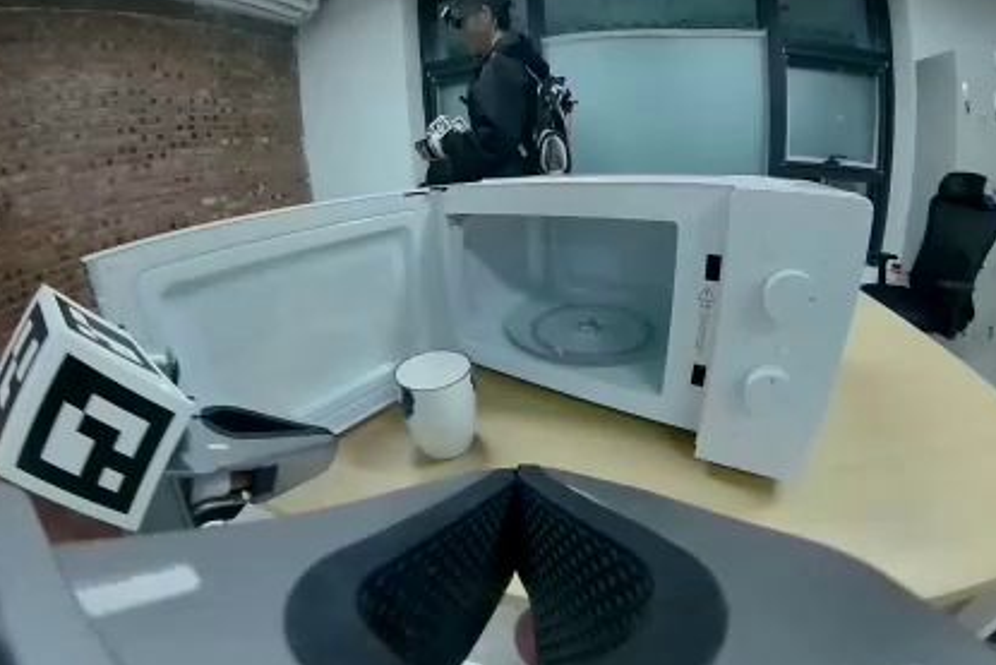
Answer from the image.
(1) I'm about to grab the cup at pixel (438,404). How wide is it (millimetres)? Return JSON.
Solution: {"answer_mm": 66}
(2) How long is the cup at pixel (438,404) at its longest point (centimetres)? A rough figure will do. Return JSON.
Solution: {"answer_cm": 11}
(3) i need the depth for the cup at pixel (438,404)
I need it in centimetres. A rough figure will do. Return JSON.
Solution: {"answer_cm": 31}
